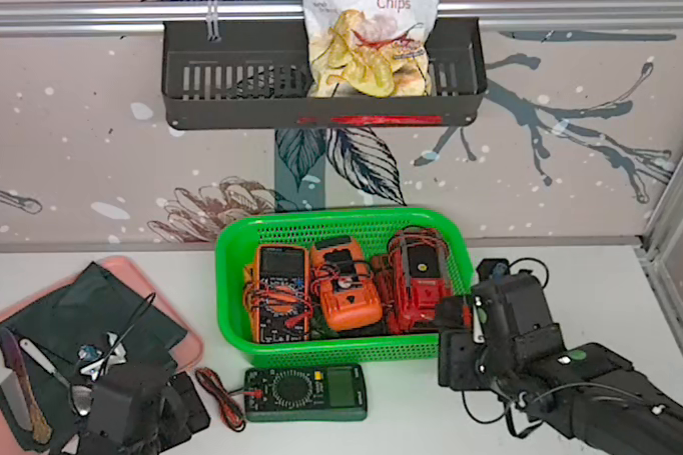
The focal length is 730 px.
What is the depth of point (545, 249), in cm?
124.5
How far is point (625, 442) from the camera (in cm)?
57.6
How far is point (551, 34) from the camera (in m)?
1.020
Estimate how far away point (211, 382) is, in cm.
103.5
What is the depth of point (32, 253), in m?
1.246
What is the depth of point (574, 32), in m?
1.016
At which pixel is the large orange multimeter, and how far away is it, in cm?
(349, 295), 104.5 cm
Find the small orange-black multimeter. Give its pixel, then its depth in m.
(277, 279), 1.059 m
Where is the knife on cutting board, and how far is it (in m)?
(3, 351), 1.085 m
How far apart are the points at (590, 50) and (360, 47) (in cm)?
39.4
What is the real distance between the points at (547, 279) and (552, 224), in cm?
54.9
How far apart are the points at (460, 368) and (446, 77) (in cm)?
39.8
